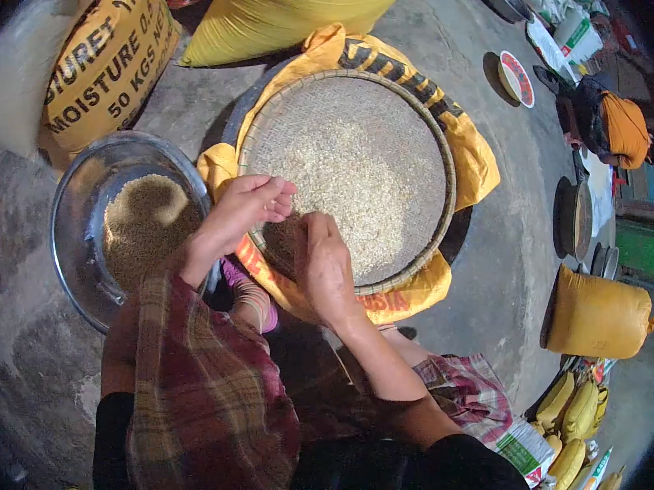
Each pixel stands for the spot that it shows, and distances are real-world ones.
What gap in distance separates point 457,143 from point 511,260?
580 millimetres

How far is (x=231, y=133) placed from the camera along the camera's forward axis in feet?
1.022

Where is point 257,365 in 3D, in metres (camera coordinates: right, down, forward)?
(-0.055, 0.096, 0.178)

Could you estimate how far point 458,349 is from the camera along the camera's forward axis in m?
0.715

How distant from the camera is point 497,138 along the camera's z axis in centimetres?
63.9

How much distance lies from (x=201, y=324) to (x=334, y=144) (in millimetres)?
339

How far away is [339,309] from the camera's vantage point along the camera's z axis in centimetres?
27.4

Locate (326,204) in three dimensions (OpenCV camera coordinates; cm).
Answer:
(0.0, -6.1, 36.9)

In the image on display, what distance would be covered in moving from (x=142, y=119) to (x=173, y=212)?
26.2 centimetres

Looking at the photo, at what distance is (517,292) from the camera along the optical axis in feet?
2.538

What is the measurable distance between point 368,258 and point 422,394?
0.807 feet

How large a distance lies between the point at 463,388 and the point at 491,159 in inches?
17.51

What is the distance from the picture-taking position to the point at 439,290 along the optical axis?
1.392 feet

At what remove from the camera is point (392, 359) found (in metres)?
0.298

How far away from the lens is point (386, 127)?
42.1cm

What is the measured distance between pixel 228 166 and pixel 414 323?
59.7cm

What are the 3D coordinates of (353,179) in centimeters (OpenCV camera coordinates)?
(4.4, -10.7, 40.2)

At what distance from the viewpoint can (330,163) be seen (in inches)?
15.67
